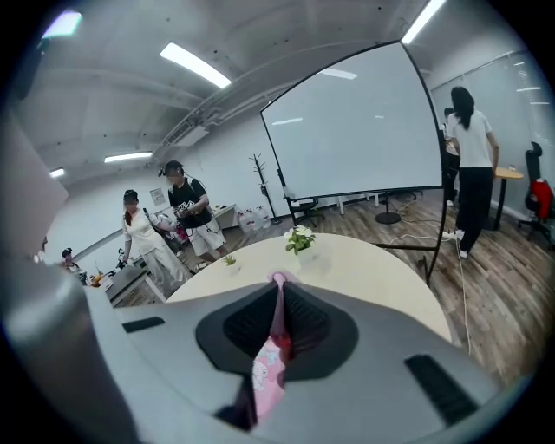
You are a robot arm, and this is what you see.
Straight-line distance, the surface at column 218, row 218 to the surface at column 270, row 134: 352.1 cm.
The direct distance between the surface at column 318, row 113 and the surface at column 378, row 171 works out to 55.7 cm.
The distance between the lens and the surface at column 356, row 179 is 80.0 cm.
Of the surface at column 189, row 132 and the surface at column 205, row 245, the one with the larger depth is the surface at column 189, row 132.
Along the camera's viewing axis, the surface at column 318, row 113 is 71.6 cm out.
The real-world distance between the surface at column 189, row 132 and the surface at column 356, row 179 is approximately 365.7 cm.
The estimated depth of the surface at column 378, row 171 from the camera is 68.2 cm.
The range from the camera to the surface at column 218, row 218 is 390.5 cm.
